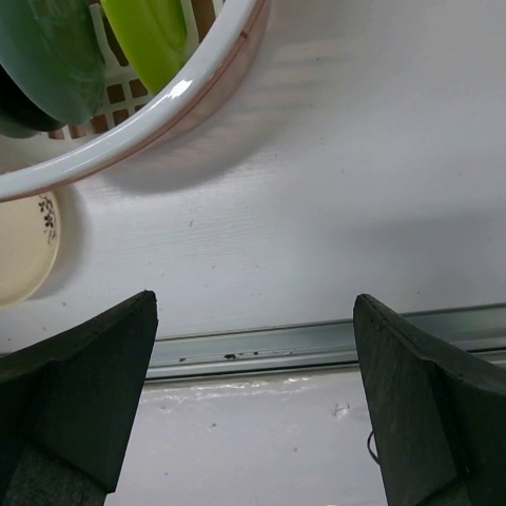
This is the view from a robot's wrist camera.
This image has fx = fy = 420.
- Under 60 cm from my fingertips to the teal plate near x=41, y=39?
1) No 2) Yes
- 2
- How far apart are the fingertips and the cream plate near x=13, y=236?
1) 22.4 cm 2) 36.2 cm
- 2
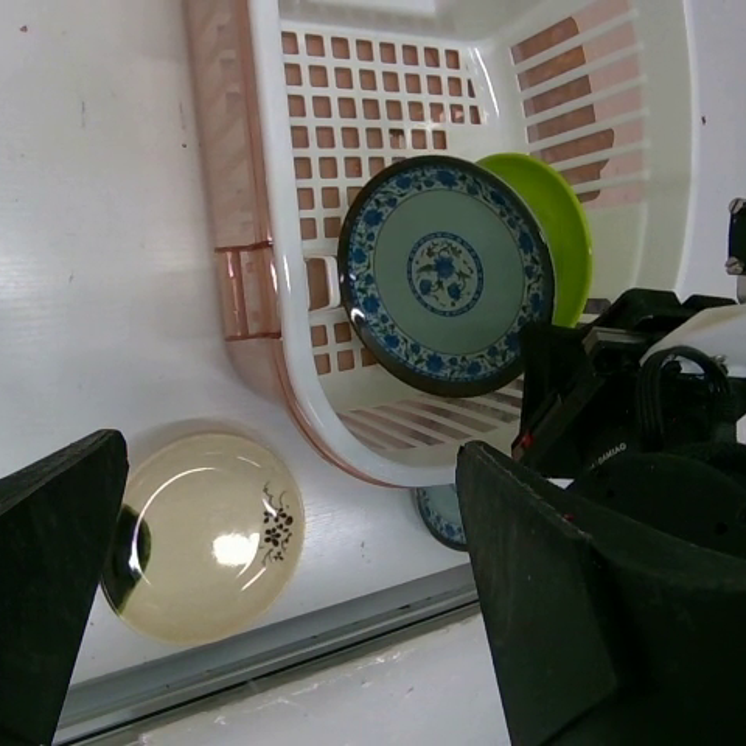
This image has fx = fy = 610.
- Under 38 cm from my fingertips to the teal plate near x=442, y=257?
1) No 2) Yes
- 2
- How far apart are the fingertips and the lime-green plate near x=541, y=187?
1) 16.9 cm 2) 65.3 cm 3) 33.2 cm 4) 8.6 cm
- 3
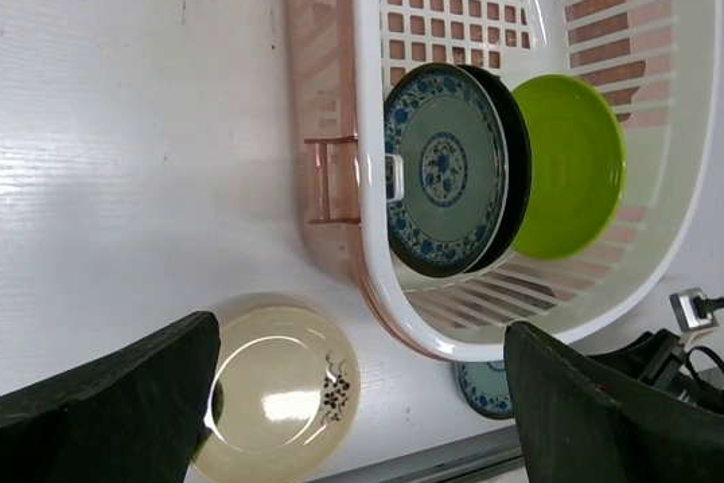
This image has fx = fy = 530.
- Under 70 cm from my fingertips to the lime-green plate near x=575, y=133?
1) No 2) Yes
- 2
- How far apart are the fingertips and the tan plate near x=285, y=396?
1) 83.5 cm 2) 30.8 cm 3) 137.4 cm 4) 50.7 cm
- 2
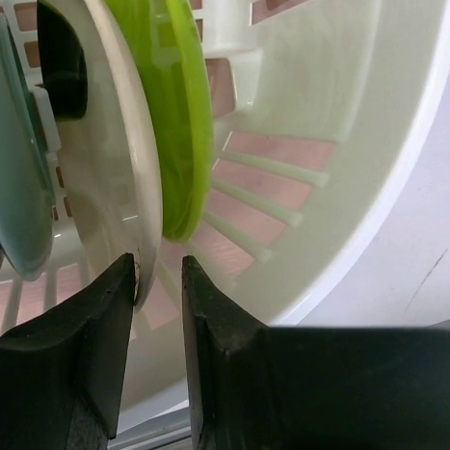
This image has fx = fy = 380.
- Under 20 cm from my fingertips to the lime-green plate near x=154, y=16?
1) No 2) Yes
- 2
